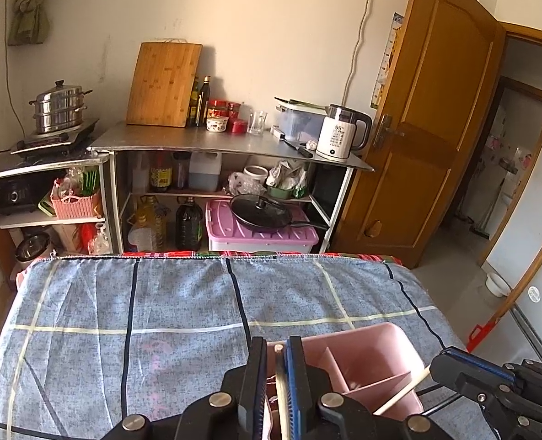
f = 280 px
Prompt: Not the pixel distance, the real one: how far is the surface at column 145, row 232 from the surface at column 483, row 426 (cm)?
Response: 145.8

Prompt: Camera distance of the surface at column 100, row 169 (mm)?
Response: 937

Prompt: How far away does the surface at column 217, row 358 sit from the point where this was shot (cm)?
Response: 31.5

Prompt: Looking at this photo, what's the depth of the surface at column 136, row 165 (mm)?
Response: 1273

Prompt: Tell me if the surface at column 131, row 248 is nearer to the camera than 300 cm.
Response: yes

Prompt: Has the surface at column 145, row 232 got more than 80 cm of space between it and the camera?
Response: yes

